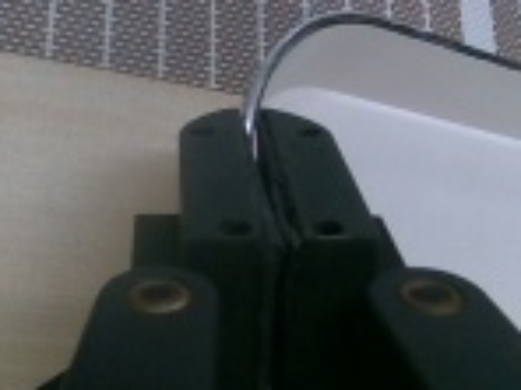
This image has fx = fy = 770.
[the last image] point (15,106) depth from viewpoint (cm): 15
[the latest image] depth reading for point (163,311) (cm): 7
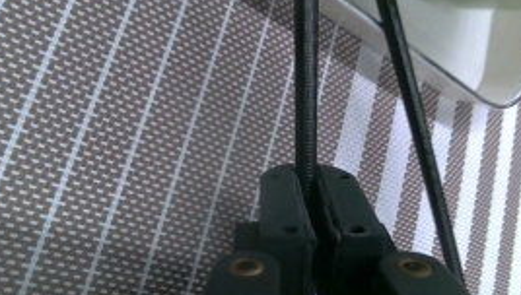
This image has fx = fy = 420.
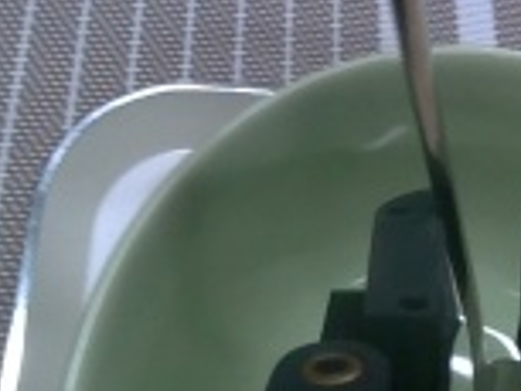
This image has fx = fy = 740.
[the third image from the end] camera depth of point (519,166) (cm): 21
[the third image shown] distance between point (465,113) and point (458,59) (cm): 1
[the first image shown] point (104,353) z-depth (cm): 6
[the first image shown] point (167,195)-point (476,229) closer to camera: point (167,195)
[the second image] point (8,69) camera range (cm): 10
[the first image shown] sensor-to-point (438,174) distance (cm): 19
